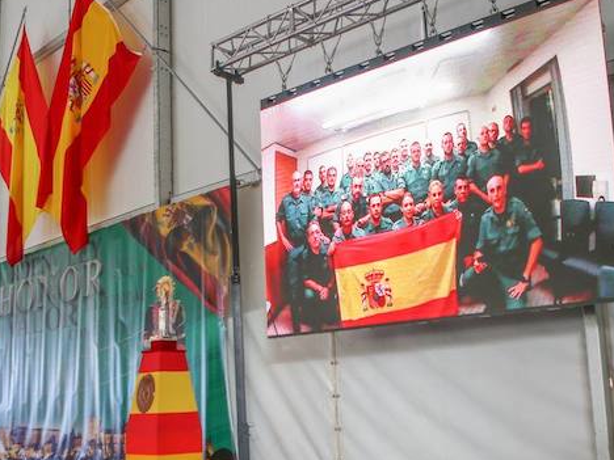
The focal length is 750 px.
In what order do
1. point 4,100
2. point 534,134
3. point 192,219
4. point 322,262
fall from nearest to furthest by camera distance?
point 534,134, point 322,262, point 192,219, point 4,100

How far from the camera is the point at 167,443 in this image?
5.02 metres

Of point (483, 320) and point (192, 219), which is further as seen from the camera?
point (192, 219)

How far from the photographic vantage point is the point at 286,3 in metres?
5.86

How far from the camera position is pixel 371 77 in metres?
4.66

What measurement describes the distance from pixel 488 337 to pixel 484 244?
617mm

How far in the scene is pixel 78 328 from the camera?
7367mm

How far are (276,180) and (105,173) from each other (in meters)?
3.17

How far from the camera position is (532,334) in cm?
413

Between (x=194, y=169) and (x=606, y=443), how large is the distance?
415 centimetres

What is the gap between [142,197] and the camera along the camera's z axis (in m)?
7.14

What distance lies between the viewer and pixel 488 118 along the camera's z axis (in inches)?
163

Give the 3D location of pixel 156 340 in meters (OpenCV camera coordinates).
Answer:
(-1.08, 0.79, 5.33)

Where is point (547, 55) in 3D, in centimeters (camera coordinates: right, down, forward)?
(123, -88, 390)

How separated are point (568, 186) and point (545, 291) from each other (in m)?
0.53

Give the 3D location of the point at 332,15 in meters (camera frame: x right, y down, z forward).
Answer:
(0.16, -1.31, 4.71)

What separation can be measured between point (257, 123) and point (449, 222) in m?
2.27

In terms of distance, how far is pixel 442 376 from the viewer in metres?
4.48

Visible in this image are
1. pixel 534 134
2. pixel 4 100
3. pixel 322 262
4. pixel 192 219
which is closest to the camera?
pixel 534 134

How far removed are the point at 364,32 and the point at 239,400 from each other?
2.64 m

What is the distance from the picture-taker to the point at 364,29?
5.28 meters

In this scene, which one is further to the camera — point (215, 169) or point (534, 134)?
point (215, 169)
